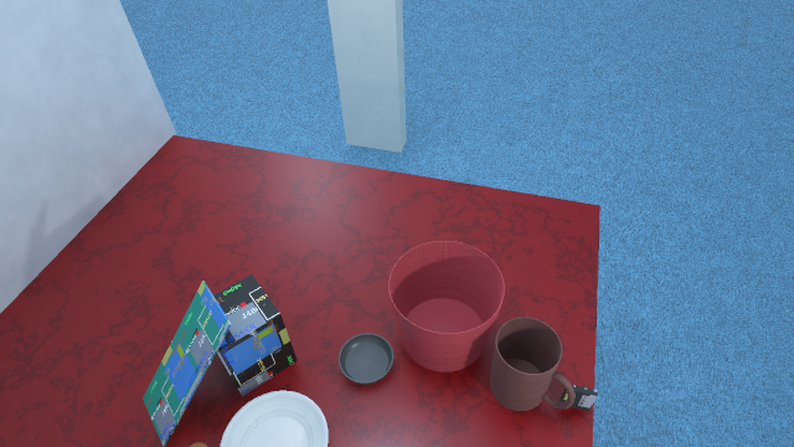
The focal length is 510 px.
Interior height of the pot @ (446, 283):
14.4 centimetres
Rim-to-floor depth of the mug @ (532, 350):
11.9 centimetres
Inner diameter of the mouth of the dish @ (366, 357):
8.8 centimetres
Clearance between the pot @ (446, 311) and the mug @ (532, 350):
1.4 centimetres
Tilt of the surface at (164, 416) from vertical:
42°
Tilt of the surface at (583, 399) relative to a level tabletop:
89°
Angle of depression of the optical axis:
46°
